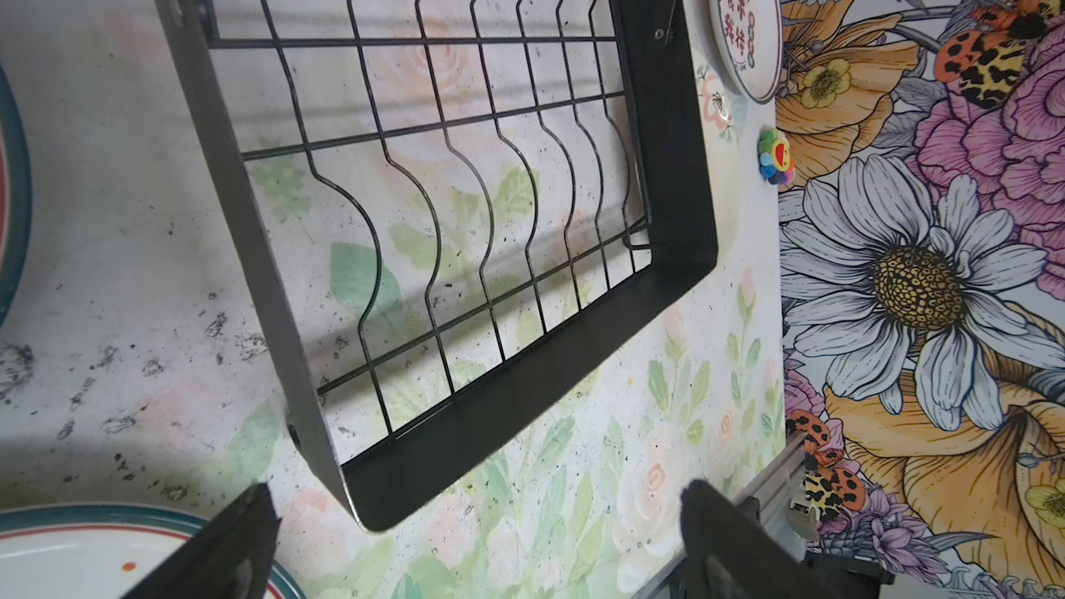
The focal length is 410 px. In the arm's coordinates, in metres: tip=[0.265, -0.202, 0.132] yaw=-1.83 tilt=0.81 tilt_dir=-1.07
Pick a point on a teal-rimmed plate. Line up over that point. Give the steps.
Teal-rimmed plate: pixel (10, 579)
Spot straight below the gripper: (315, 406)
Offset right in the picture ≈ -0.093 m
Offset up in the picture ≈ -0.037 m
Picture right, in the arm's axes = (cos(yaw), sin(yaw)) = (cos(-1.83), sin(-1.83)) = (-0.256, -0.967)
Picture up, in the arm's axes = (-sin(yaw), cos(yaw)) = (0.967, -0.256)
Move = offset right · picture right + offset up · picture up = -0.093 · (-0.256, -0.967) + (-0.037) · (0.967, -0.256) = (-0.012, 0.099) m
Target = tip + move = (0.265, -0.202) + (-0.012, 0.099) = (0.253, -0.103) m
Length of the move = √((-0.012)² + 0.099²) = 0.100 m
Lined up before the move (within 0.02 m)? 0.100 ≥ 0.02, so no
